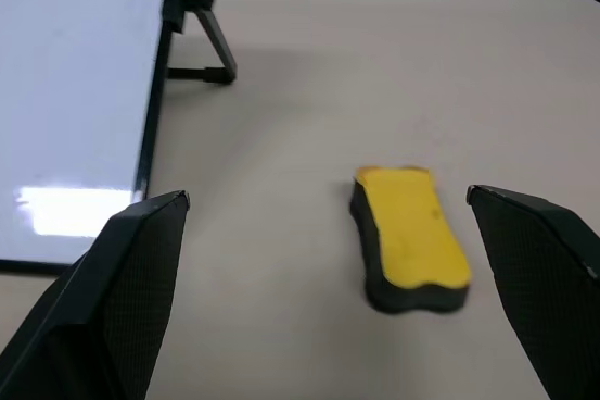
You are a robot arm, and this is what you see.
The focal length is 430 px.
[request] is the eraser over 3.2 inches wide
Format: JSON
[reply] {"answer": false}
